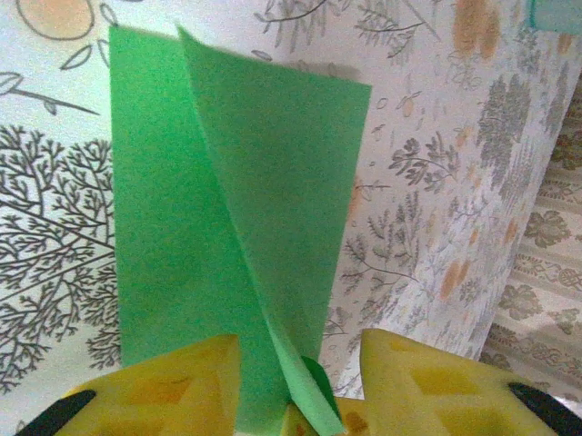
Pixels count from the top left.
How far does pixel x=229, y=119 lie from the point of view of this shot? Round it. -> 4 inches
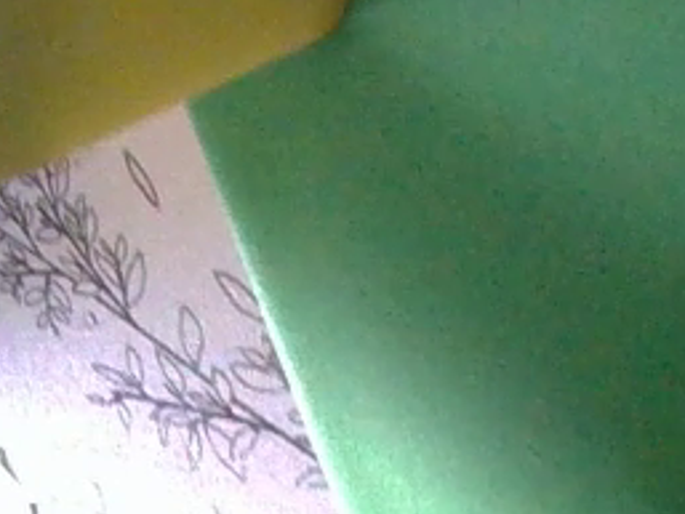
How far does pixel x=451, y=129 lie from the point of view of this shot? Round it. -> 3 inches
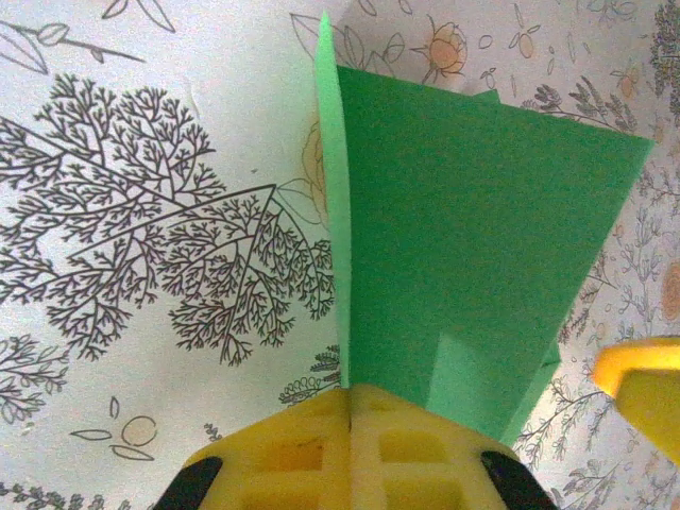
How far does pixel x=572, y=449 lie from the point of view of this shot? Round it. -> 8 inches
